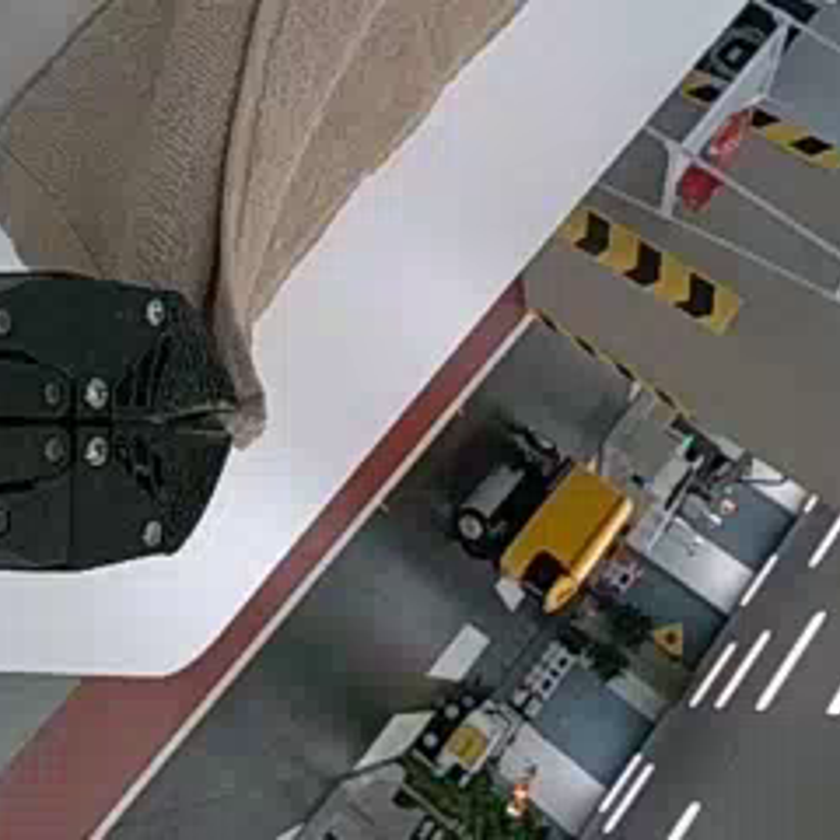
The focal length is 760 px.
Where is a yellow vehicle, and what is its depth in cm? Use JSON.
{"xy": [540, 516], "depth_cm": 410.7}
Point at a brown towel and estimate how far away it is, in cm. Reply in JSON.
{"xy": [190, 141], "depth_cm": 27.2}
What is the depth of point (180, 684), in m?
2.620
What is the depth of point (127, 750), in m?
2.586
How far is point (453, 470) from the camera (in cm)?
377.6
